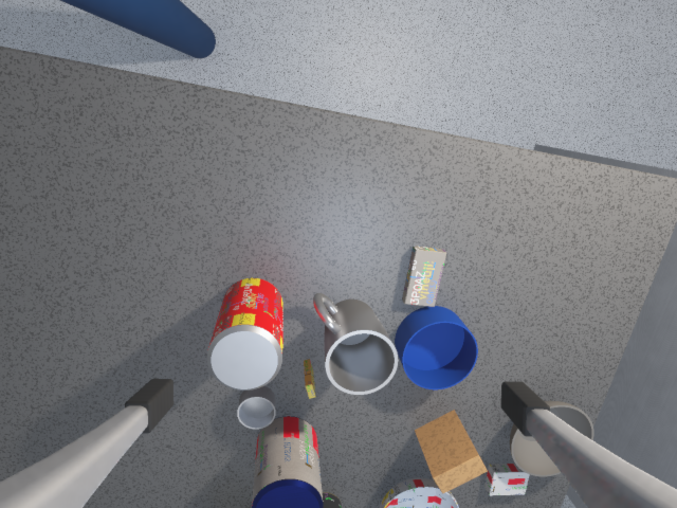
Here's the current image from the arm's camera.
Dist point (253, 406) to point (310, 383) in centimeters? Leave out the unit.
9.9
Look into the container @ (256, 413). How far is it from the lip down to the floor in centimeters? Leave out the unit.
1.8
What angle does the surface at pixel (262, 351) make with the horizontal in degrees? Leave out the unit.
0
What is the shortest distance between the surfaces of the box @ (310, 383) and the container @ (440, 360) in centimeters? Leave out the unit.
10.1
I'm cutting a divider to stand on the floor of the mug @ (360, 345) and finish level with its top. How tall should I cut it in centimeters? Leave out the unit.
8.5
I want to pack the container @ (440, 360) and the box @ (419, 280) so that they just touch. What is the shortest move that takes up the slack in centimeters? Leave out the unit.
0.5
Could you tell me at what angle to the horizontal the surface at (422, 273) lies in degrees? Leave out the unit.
0
